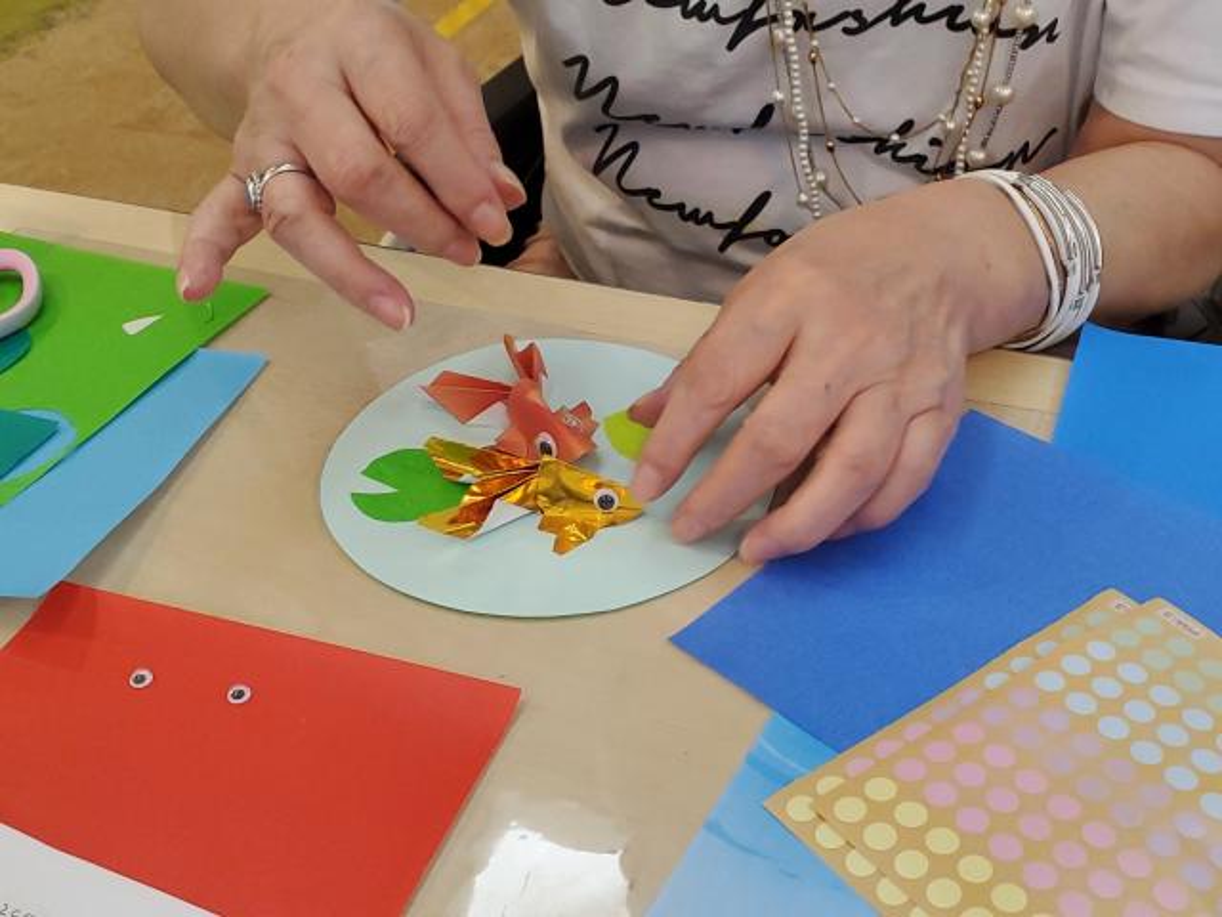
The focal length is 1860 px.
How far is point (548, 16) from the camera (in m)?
0.781
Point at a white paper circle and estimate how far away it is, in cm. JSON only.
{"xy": [520, 545], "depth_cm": 61.6}
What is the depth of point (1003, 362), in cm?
68.3
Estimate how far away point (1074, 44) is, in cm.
75.5
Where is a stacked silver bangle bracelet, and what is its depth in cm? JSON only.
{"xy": [1054, 251], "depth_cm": 66.9}
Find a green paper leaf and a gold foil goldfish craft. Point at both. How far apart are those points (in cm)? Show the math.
Green paper leaf: pixel (407, 488), depth: about 63.8 cm
Gold foil goldfish craft: pixel (526, 493), depth: about 62.9 cm
Offset in the image plane: about 4.1 cm
Depth offset = 63.8 - 62.9 = 0.9 cm
Total distance = sqrt(offset in the image plane^2 + depth offset^2) = sqrt(4.1^2 + 0.9^2) = 4.2 cm
